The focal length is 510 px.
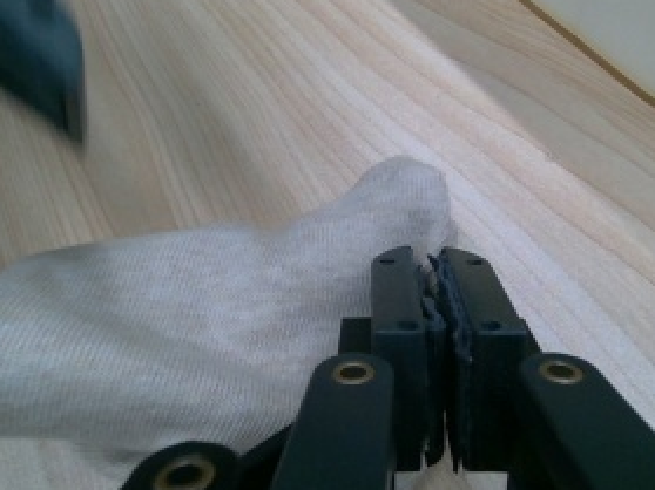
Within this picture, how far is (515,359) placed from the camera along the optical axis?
0.07 meters

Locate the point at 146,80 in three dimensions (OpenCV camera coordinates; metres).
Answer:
(-0.060, -0.055, 0.180)

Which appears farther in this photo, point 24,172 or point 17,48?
point 24,172

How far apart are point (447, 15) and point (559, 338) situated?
0.13m

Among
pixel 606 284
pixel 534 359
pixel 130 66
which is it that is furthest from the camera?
pixel 130 66

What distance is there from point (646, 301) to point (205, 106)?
0.14m

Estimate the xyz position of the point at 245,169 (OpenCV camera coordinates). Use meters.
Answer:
(-0.024, -0.022, 0.156)

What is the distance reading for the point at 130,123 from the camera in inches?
6.70

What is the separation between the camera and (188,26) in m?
0.19

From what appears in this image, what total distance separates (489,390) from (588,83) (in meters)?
0.13

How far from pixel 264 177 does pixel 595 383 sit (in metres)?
0.11

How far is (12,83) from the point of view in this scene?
78 mm

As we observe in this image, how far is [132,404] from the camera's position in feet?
0.29

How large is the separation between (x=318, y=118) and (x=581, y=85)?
87 millimetres

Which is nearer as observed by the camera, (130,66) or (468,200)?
(468,200)

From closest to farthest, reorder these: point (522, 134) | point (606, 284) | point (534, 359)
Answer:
point (534, 359)
point (606, 284)
point (522, 134)

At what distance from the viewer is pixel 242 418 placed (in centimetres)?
8.7

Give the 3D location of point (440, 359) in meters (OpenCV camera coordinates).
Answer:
(0.017, 0.017, 0.075)

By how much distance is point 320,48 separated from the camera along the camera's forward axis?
0.593 ft

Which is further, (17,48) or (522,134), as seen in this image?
(522,134)

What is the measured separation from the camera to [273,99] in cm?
17.0

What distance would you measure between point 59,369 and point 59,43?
0.05 metres

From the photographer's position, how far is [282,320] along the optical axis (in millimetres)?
100
